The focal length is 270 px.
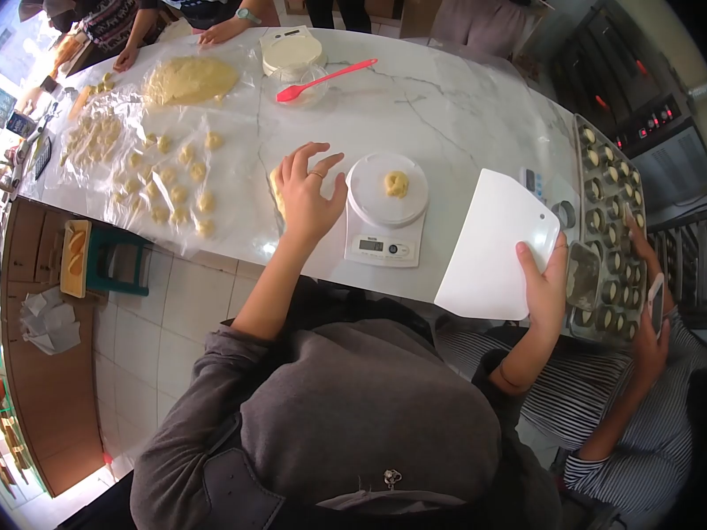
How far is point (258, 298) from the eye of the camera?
0.325 m

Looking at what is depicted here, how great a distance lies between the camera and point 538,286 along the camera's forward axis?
25.3 cm

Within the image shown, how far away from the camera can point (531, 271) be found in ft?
0.860

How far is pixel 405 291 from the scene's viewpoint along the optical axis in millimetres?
431

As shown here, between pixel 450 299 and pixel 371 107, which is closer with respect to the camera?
pixel 450 299

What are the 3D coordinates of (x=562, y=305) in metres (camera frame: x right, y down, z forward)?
(0.238, 0.048, 0.239)

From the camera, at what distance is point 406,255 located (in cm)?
43.0

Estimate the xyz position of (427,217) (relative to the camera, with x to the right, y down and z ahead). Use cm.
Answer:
(12.9, -8.2, 45.6)

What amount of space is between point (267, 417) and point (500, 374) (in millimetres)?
295

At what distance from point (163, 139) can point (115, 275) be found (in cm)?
124.7

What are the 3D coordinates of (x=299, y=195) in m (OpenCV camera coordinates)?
(-0.064, -0.083, 0.312)

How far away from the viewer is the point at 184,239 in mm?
404

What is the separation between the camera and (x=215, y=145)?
0.426 meters

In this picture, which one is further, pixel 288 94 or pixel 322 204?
pixel 288 94

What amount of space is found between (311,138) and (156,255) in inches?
48.08

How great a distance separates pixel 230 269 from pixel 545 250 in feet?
4.086

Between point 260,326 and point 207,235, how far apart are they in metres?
0.202

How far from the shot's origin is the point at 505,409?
0.927 feet

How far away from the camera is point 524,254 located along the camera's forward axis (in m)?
0.272

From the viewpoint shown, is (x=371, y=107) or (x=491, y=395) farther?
(x=371, y=107)

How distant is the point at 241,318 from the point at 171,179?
0.318 metres
